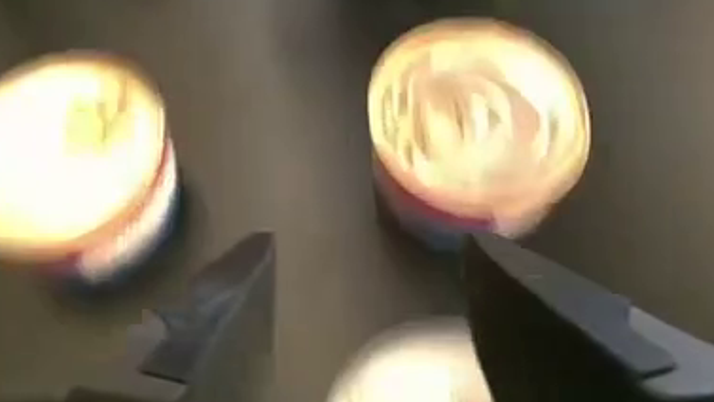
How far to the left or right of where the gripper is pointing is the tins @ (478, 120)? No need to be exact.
2 inches to the right.
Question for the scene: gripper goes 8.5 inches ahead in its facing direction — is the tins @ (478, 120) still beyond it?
Nope.
